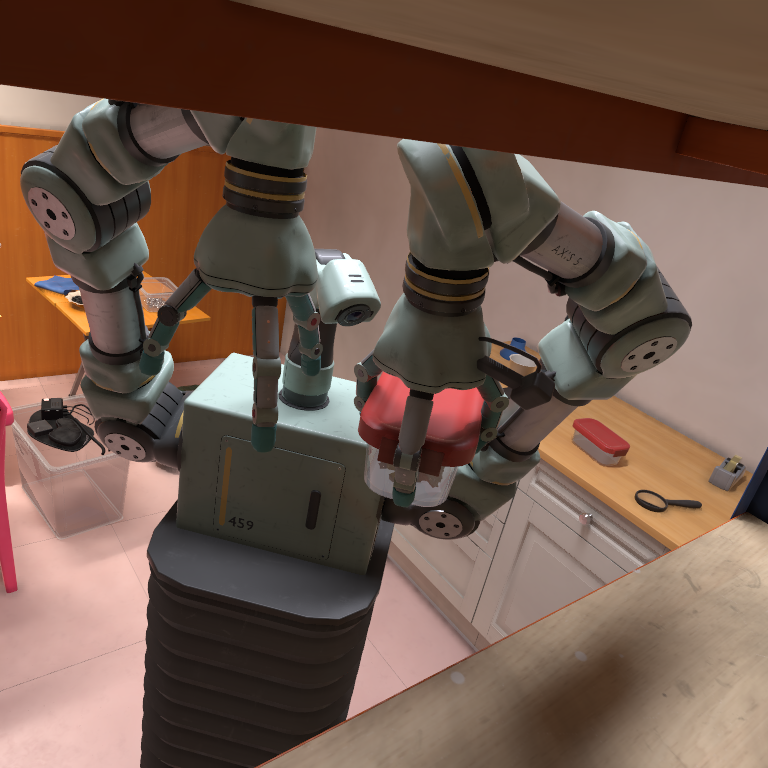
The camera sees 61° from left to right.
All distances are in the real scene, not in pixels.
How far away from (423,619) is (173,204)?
7.991ft

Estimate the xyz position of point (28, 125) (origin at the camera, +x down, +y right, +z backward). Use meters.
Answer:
(-1.156, -1.590, -2.913)

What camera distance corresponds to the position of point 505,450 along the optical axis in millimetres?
753

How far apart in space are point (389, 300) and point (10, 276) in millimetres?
1835

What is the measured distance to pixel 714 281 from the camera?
2016 millimetres

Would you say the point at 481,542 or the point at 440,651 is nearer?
the point at 481,542

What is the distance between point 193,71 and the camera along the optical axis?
203 mm

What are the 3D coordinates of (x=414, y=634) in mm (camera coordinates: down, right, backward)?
(901, 110, -2343)

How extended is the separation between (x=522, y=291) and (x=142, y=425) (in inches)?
79.49

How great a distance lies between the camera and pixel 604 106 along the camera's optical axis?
0.322m

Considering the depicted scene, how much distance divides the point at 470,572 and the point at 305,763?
1.871 meters

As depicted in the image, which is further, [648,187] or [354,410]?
[648,187]

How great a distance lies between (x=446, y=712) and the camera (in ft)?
1.554

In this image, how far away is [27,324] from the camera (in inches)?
129.06

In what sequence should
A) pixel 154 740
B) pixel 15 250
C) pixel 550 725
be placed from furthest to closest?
1. pixel 15 250
2. pixel 154 740
3. pixel 550 725

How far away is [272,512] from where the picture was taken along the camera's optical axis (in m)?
0.866

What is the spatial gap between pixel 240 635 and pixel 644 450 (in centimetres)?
152.0

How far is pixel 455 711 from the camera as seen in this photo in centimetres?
47.6

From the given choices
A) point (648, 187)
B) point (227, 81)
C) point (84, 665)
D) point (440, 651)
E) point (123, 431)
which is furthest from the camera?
point (440, 651)

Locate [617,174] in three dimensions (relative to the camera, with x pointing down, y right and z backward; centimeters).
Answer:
(-71.7, 80.0, -223.0)

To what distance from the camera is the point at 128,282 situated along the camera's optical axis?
695mm

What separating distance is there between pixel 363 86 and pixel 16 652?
2262mm

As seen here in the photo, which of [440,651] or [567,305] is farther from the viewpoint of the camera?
[440,651]
